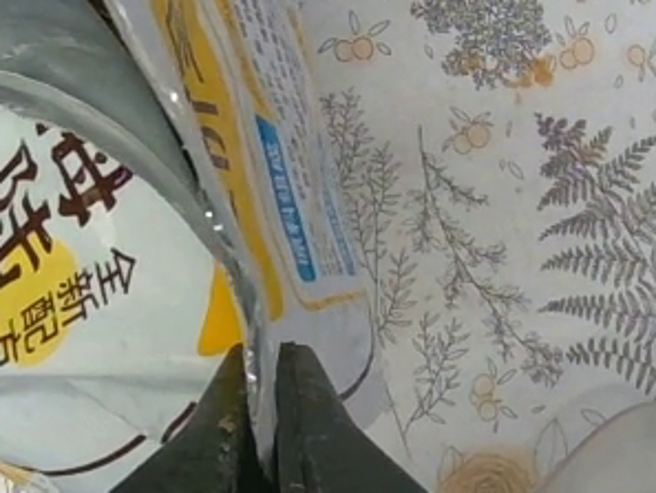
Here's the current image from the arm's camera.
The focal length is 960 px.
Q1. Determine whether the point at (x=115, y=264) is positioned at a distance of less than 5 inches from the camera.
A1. No.

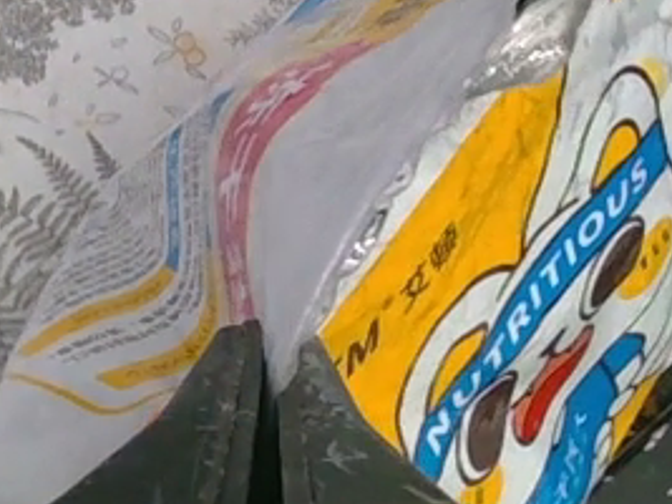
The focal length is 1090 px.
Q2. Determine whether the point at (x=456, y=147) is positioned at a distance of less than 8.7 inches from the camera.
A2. Yes.

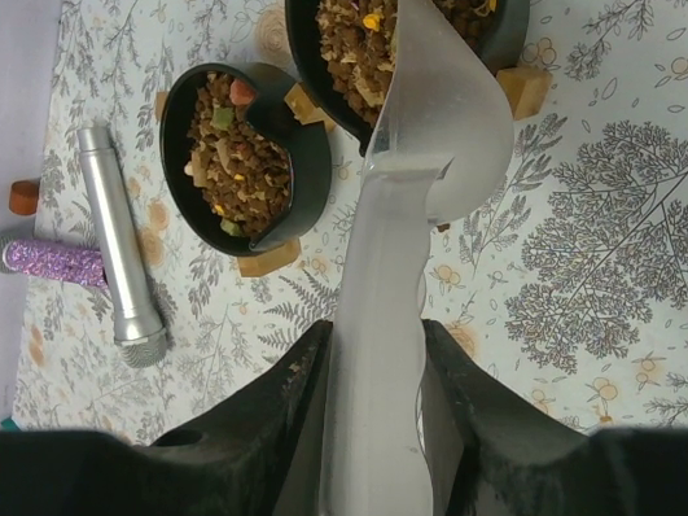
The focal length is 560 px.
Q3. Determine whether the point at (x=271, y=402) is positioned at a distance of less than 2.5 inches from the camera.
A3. No.

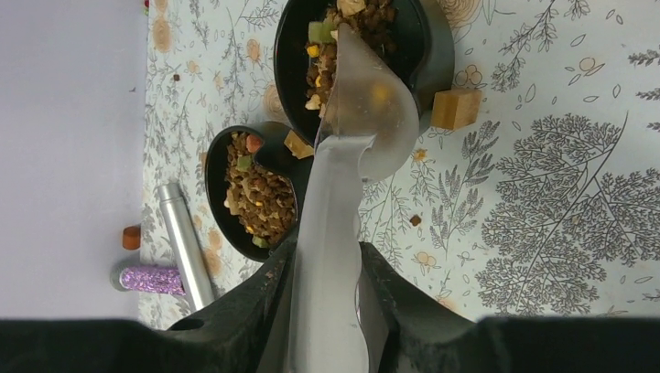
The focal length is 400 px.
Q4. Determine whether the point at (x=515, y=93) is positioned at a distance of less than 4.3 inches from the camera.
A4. No.

